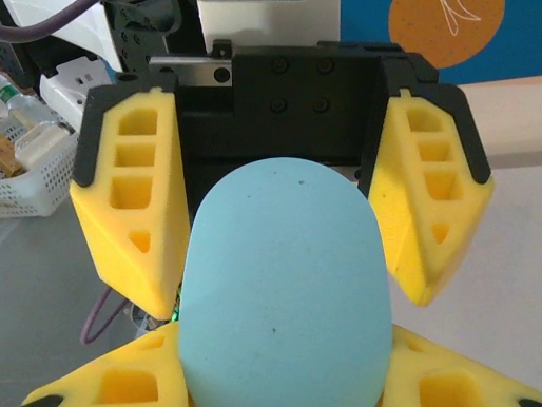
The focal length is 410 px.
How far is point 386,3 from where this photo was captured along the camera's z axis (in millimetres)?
588

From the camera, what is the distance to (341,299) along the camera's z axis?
73 millimetres

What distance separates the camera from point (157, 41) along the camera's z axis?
0.769ft

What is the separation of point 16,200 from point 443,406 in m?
0.828

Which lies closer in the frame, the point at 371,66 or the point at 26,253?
the point at 371,66

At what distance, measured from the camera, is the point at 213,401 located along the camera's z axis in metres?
0.062

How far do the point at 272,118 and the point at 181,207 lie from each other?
0.052 metres

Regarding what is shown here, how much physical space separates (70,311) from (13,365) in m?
0.088

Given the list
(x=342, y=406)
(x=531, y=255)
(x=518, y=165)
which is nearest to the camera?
(x=342, y=406)

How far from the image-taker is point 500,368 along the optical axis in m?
0.401

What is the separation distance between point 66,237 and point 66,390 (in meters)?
0.724

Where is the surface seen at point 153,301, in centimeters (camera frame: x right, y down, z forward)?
(-2.8, 2.3, 10.0)

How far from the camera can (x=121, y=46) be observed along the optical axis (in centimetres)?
26.2

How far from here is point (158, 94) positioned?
0.125 metres

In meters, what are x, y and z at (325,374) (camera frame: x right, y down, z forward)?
(0.009, 0.029, 0.069)

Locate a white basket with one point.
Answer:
[0,176]

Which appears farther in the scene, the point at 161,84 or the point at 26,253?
the point at 26,253

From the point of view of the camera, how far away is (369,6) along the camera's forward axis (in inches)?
23.36

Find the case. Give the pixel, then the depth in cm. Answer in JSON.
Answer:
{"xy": [283, 297], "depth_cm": 7.3}
